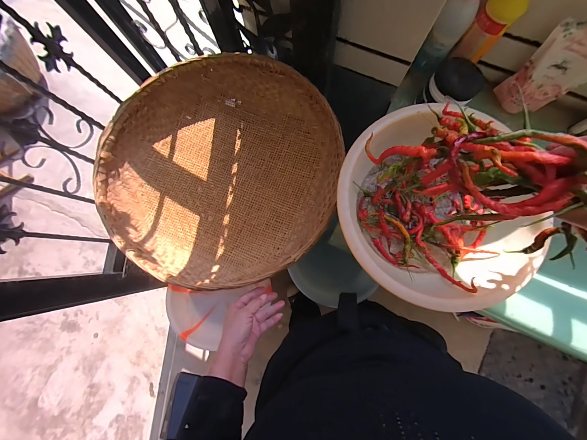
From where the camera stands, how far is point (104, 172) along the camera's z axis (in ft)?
1.773

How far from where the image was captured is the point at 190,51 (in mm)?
703

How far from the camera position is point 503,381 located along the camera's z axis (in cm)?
103.8

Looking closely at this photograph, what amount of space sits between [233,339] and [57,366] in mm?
1442

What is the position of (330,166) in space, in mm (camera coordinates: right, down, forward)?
(80, -118, 547)

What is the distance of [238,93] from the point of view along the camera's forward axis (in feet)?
1.996

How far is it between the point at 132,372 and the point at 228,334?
44.78 inches

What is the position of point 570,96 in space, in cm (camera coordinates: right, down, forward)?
(56.6, -25.2, 50.7)

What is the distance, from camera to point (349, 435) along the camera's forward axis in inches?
7.42

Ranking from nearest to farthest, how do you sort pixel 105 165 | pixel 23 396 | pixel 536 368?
1. pixel 105 165
2. pixel 536 368
3. pixel 23 396

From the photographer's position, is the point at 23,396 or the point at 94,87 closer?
the point at 94,87

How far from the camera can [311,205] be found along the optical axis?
1.821 ft

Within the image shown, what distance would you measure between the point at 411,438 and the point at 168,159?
653 mm

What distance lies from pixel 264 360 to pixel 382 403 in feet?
3.125

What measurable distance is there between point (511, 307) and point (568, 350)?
0.134 meters

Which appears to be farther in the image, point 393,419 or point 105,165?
point 105,165

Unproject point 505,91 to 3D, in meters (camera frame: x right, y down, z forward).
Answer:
(0.447, -0.272, 0.524)

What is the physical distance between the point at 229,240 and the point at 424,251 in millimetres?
403

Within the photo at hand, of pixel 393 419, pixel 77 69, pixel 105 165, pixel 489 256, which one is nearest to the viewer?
pixel 393 419

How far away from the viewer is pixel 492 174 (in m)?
0.265

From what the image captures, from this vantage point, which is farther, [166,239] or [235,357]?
[166,239]

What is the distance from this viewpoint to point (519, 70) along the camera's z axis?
491mm

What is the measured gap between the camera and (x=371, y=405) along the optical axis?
8.24 inches
